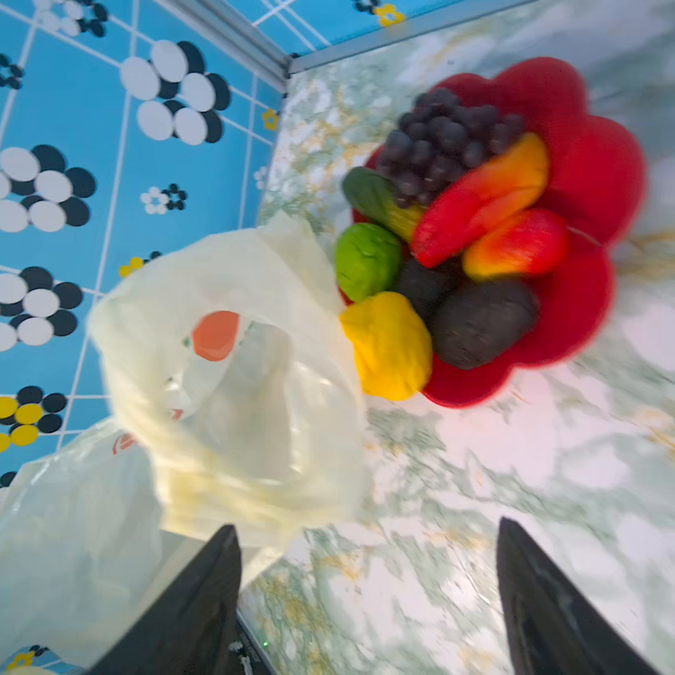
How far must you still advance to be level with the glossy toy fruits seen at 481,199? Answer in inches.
~8.8 inches.

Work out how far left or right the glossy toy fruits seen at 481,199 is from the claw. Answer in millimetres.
Right by 86 millimetres.

